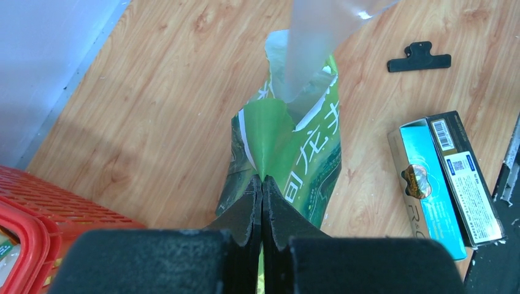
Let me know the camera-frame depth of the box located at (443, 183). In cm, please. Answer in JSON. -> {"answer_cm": 35.9}
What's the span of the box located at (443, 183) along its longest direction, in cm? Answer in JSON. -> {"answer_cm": 16.4}
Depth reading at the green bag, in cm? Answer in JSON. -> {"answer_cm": 22.0}
